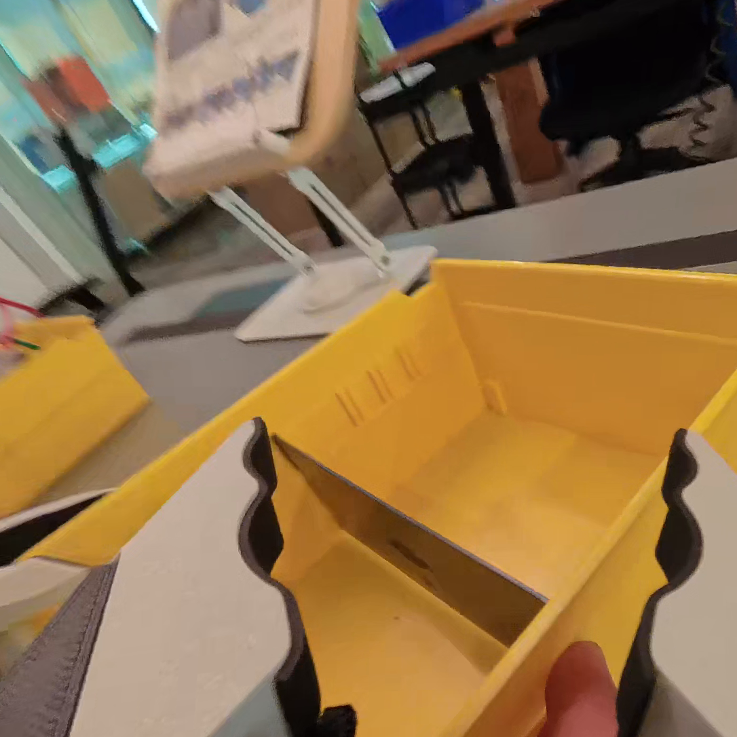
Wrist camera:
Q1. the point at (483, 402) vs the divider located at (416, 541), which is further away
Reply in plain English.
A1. For the point at (483, 402) versus the divider located at (416, 541), the deeper object is the point at (483, 402).

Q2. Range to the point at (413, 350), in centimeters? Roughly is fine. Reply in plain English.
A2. The distance from the camera to the point at (413, 350) is 33 cm.

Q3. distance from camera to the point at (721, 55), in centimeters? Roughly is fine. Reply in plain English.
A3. The distance from the camera to the point at (721, 55) is 182 cm.

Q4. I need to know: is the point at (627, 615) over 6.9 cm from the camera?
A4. yes

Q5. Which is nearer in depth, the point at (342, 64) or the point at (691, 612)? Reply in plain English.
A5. Looking at the point at (342, 64) and the point at (691, 612), what sits nearer the lens is the point at (691, 612).

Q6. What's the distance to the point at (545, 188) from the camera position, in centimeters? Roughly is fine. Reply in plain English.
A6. The estimated depth of the point at (545, 188) from the camera is 277 cm.

